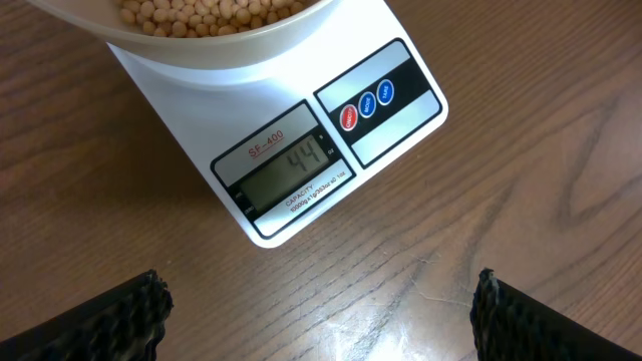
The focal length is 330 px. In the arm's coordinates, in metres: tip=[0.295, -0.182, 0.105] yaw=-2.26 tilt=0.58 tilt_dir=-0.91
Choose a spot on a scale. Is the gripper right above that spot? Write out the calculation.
Scale: at (402, 130)
Going straight down, the gripper lands at: (296, 254)
Error right in the picture ≈ 0.067 m
Error up in the picture ≈ 0.080 m
Picture right, in the arm's axes = (cos(yaw), sin(yaw)) = (cos(-2.26), sin(-2.26)) = (-0.636, -0.772)
Picture up, in the arm's axes = (-sin(yaw), cos(yaw)) = (0.772, -0.636)
Move = error right × picture right + error up × picture up = 0.067 × (-0.636, -0.772) + 0.080 × (0.772, -0.636) = (0.019, -0.103) m
Goal = tip + move = (0.295, -0.182) + (0.019, -0.103) = (0.314, -0.285) m
Distance to move = √(0.019² + (-0.103)²) = 0.105 m
Lined up (within 0.02 m)? 0.105 ≥ 0.02, so no
